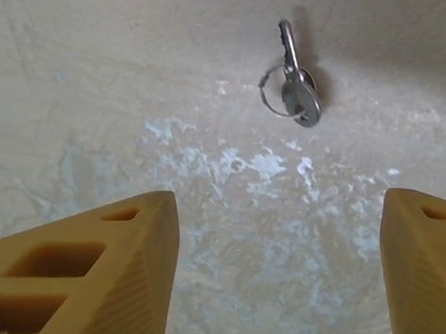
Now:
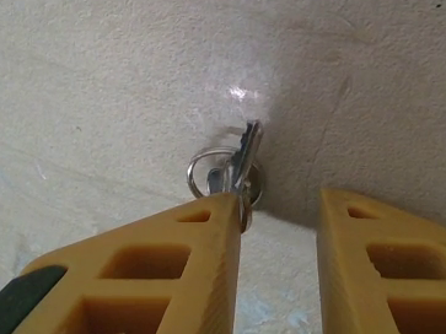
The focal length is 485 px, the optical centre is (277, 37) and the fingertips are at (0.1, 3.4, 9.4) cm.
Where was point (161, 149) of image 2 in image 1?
[205, 34]
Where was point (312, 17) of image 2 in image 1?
out of view
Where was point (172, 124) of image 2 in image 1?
[216, 13]
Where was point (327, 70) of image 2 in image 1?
out of view
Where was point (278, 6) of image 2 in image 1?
out of view
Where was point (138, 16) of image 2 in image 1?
out of view
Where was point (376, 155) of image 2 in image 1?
[370, 21]
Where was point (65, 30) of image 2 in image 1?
out of view
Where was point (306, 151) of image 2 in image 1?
[318, 23]
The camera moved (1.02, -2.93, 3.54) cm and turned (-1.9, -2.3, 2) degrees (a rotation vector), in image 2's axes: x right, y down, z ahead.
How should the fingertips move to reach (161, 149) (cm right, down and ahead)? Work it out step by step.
Match in image 1: (205, 34)
Lens distortion: small
Corrected for the turn = (205, 34) rotated by (1.9, 2.3, -2) degrees = (224, 20)
Shift in y = 20 − 149 = -129 px
Pixels from centre = 20 − 37 = -17 px
Depth = (focal length × move down − pixels from centre × move ahead) / shift = (485 × (-2.93) − (-17) × 3.54) / (-129) = (-1421.05 − (-60.18)) / (-129) = -1360.87 / (-129) = 10.5 cm
Right of the camera = (x − centre x) × depth / focal length = (161 − 277) × 10.5 / 485 = -2.5 cm
Down from the camera = (y − centre y) × depth / focal length = (149 − 37) × 10.5 / 485 = 2.4 cm
Offset = (right, down, depth) − fingertips = (-2.5, 2.4, 10.5) − (0.1, 3.4, 9.4) = (-2.6, -1.0, 1.1) cm
Would closing now pinch that exact spot? maybe
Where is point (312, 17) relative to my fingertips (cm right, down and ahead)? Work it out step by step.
Match in image 1: out of view, so can't triangulate
Estimated depth ≈ 8.1 cm
Right of the camera = (x − centre x) × depth / focal length = (312 − 277) × 8.1 / 485 = 0.6 cm
Down from the camera = (y − centre y) × depth / focal length = (17 − 37) × 8.1 / 485 = -0.3 cm
Offset = (right, down, depth) − fingertips = (0.6, -0.3, 8.1) − (0.1, 3.4, 9.4) = (0.5, -3.7, -1.3) cm
Would closing now pinch that exact spot? no
